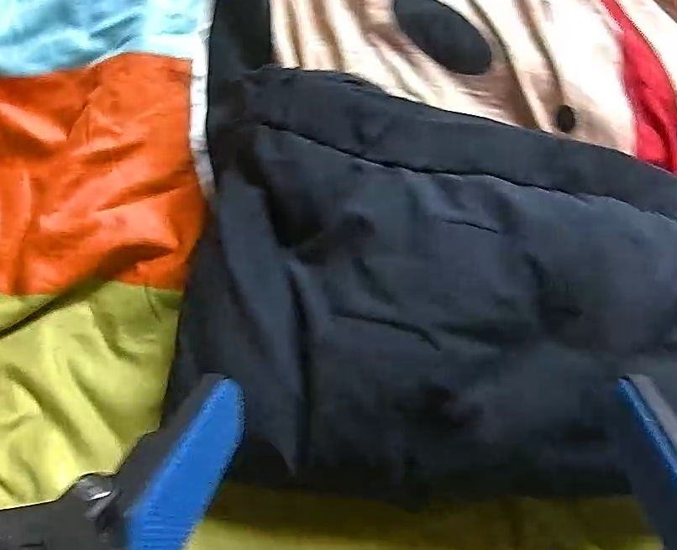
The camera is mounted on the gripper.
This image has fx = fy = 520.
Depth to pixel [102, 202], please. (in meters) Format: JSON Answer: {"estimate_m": 0.379}
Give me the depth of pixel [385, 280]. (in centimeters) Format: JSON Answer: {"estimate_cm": 31.4}
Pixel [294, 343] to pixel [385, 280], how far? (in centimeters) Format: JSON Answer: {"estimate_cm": 6.7}
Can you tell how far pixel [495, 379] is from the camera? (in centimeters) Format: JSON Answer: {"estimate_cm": 30.1}
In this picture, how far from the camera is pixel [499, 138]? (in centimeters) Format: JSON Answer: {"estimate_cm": 35.1}
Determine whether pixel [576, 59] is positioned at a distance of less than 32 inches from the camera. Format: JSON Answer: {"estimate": true}
